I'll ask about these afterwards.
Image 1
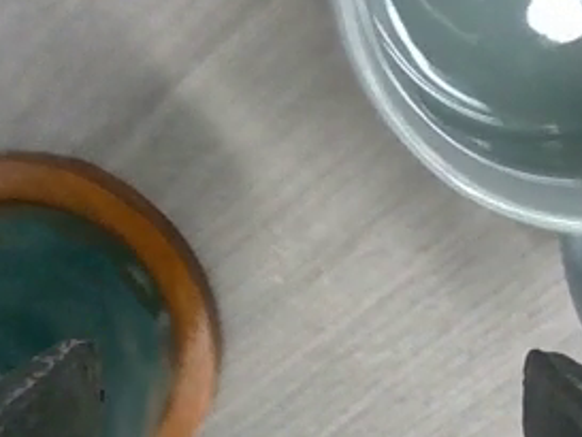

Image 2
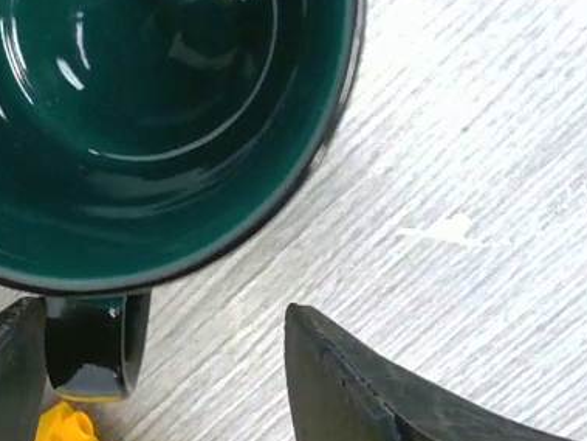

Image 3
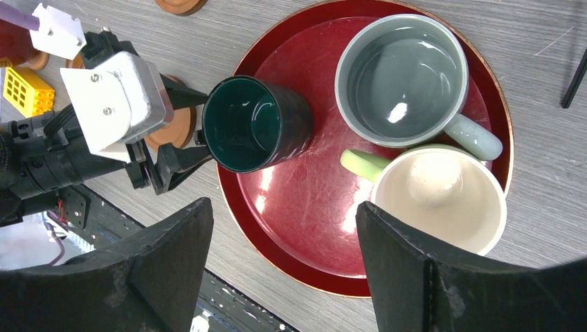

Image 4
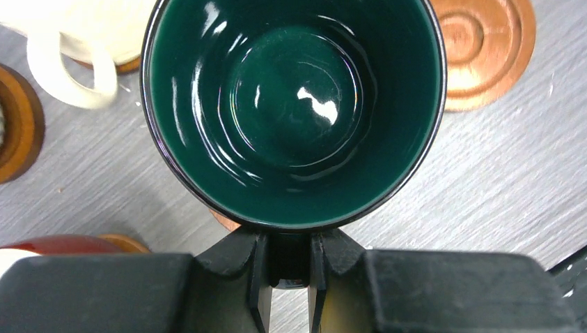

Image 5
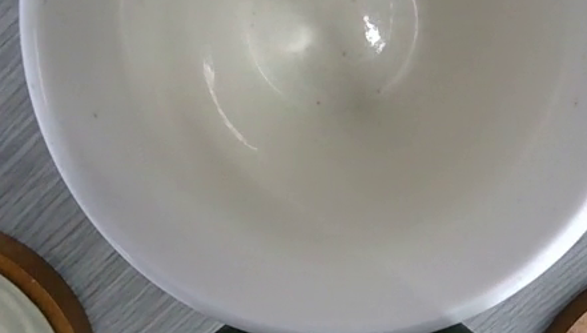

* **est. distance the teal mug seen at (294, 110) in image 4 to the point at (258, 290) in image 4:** 8.2 centimetres.
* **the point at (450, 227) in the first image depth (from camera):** 25.1 centimetres.
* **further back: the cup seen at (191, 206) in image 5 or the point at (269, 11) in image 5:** The point at (269, 11) in image 5.
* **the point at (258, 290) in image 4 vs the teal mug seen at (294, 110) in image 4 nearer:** The point at (258, 290) in image 4.
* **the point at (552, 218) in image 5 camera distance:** 7.6 centimetres.
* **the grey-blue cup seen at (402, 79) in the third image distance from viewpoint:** 28.0 centimetres.
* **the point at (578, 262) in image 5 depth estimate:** 20.1 centimetres.
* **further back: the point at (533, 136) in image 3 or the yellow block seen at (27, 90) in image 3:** The yellow block seen at (27, 90) in image 3.
